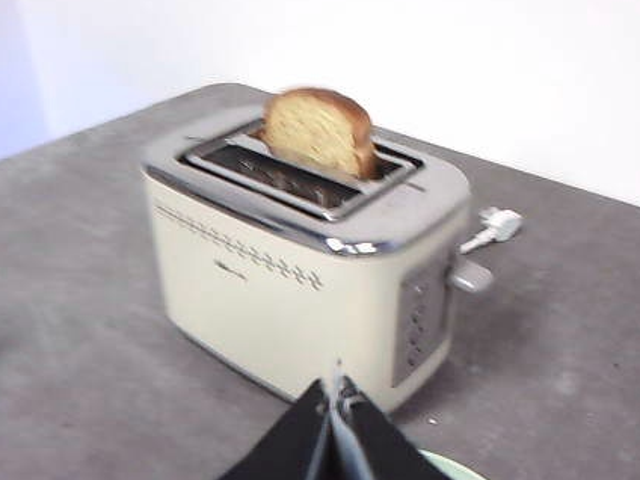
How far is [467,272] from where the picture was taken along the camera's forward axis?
48.8 centimetres

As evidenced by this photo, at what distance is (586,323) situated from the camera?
0.629 metres

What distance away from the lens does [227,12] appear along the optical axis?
1.094m

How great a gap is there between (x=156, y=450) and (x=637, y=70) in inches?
24.91

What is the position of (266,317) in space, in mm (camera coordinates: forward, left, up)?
(499, 39, -57)

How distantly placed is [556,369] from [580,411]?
0.048 meters

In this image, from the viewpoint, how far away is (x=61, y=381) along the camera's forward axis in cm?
57.8

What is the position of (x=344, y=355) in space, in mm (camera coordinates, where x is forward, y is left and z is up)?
(469, -17, -80)

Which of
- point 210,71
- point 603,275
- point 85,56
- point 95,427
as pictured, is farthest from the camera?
point 85,56

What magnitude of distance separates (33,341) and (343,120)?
35.1 cm

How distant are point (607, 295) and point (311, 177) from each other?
348mm

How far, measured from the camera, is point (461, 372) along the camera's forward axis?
22.78 inches

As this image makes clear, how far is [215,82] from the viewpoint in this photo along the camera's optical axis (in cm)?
118.8

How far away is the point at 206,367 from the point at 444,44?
1.759 ft

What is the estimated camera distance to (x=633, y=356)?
590mm

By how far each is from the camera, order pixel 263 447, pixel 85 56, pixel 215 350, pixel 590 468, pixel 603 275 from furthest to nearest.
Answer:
pixel 85 56 → pixel 603 275 → pixel 215 350 → pixel 590 468 → pixel 263 447

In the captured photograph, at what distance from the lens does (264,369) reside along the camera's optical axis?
532mm

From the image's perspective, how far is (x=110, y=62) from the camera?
4.353ft

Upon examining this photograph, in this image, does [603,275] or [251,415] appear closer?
[251,415]

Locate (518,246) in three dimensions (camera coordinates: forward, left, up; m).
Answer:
(0.738, -0.216, -0.007)

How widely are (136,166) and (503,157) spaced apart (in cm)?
48.7

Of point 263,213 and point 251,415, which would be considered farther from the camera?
point 251,415

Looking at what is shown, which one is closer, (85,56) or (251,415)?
(251,415)
